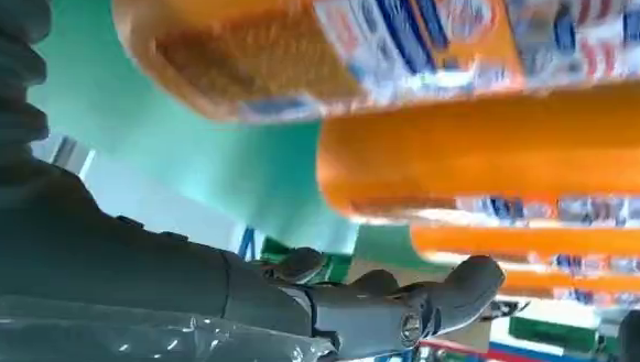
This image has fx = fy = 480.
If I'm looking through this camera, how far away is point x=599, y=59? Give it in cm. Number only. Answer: 11.1
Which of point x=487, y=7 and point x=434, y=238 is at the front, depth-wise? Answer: point x=487, y=7
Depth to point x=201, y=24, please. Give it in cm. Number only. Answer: 14.3
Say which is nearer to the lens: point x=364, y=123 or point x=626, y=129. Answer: point x=626, y=129
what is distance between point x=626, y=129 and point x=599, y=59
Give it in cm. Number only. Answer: 9.3
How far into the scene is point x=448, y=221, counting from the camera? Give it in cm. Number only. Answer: 25.1
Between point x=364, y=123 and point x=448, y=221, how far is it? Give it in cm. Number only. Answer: 7.0
